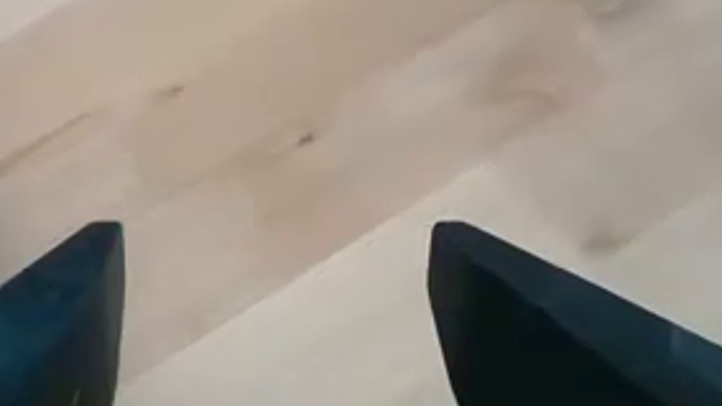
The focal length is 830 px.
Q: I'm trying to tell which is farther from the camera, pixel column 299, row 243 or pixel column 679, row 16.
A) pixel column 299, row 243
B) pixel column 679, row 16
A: B
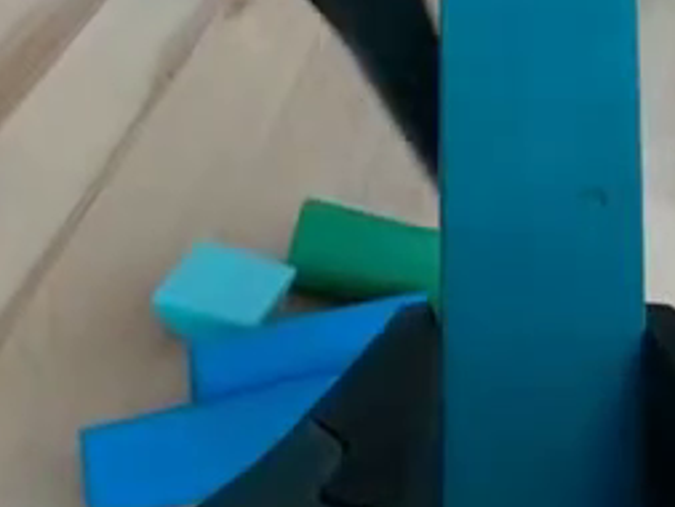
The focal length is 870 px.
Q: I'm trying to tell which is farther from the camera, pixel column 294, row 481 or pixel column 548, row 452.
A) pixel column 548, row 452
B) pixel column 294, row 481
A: A
